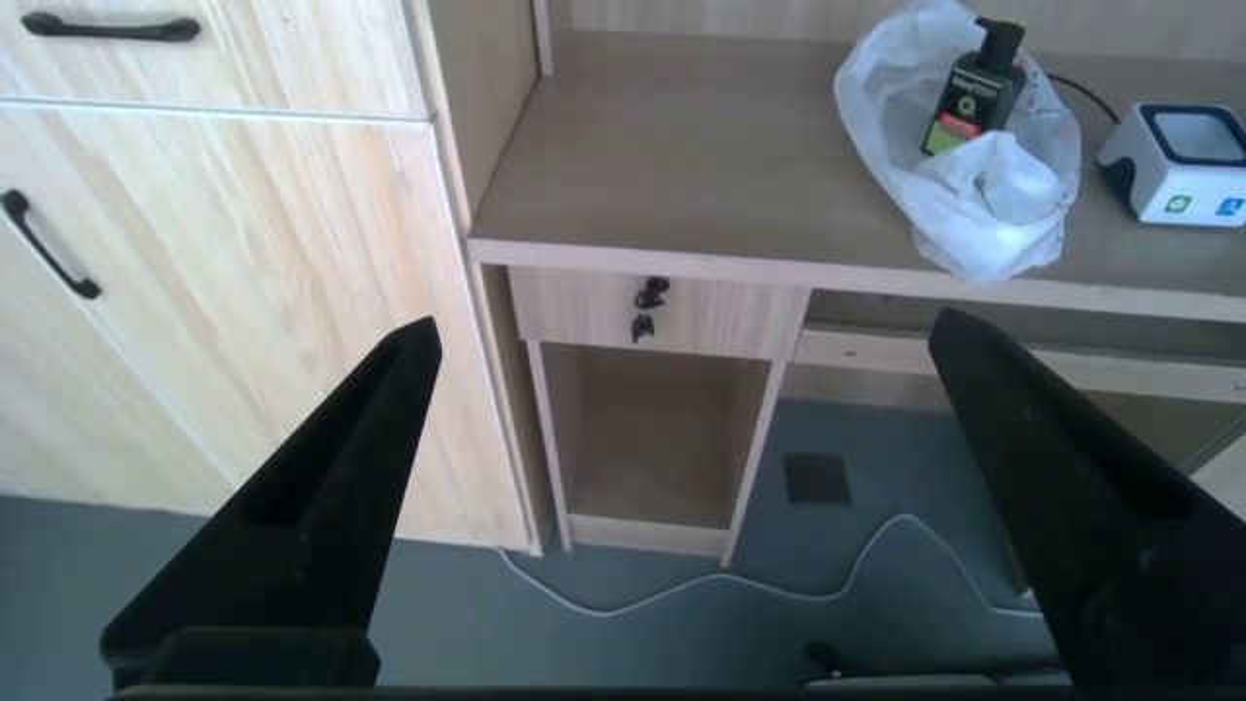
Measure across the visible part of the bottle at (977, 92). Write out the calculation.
Real size: about 6.2 cm
Edges: (949, 78), (1012, 109)
Apparent size = sqrt((1012 - 949)^2 + (109 - 78)^2) = 70 px
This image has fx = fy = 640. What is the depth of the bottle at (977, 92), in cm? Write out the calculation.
Depth = focal length * real size / apparent size = 640 * 6.2 / 70 = 56.7 cm
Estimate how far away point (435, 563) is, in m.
1.032
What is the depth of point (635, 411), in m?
1.076
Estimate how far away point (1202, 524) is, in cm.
7.7
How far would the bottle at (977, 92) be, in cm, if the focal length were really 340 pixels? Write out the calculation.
Depth = focal length * real size / apparent size = 340 * 6.2 / 70 = 30.1 cm
